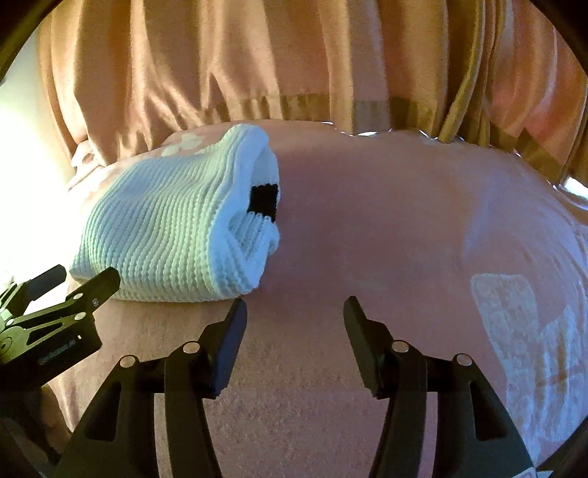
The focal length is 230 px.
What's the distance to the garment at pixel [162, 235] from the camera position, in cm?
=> 15.6
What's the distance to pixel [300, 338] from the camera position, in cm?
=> 16.3
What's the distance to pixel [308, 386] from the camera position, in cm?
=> 13.8
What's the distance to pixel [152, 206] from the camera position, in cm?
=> 17.6
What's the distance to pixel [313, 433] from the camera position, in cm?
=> 11.5
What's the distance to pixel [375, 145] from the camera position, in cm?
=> 37.2
